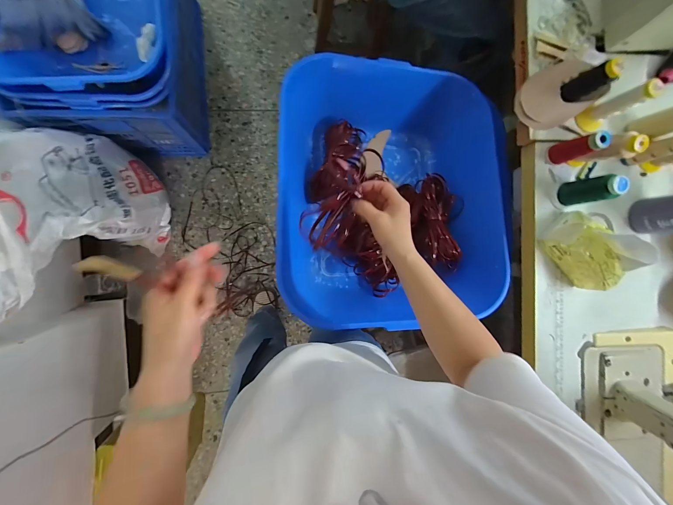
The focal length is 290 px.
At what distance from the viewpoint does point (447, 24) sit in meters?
0.939

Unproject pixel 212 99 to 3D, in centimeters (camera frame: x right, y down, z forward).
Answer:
(-54.4, -67.4, 128.4)

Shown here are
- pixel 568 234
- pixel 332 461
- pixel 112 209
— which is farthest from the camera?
pixel 112 209

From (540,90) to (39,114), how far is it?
4.239 feet

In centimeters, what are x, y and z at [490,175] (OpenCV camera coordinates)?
(37.0, -18.5, 70.0)

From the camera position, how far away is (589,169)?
25.49 inches

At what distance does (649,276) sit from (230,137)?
1.481m

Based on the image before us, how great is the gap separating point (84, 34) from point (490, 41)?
118.5 centimetres

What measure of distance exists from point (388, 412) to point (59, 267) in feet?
4.258

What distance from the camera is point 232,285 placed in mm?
1324

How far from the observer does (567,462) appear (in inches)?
7.39

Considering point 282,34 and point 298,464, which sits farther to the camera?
point 282,34

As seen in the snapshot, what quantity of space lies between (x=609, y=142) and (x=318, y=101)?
1.927 feet

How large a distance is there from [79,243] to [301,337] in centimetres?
95.3

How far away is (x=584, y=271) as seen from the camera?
606 mm

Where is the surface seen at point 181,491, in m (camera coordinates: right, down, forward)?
(-0.167, 0.258, 0.314)

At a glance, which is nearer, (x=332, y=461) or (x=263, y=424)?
(x=332, y=461)

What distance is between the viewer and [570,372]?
2.216 ft

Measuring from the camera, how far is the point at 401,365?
2.874ft

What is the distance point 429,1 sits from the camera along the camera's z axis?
0.790 meters

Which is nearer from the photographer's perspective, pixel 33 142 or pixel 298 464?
pixel 298 464

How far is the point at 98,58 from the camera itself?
2.964 feet

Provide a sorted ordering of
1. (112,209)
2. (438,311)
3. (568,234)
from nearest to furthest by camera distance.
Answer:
(438,311), (568,234), (112,209)
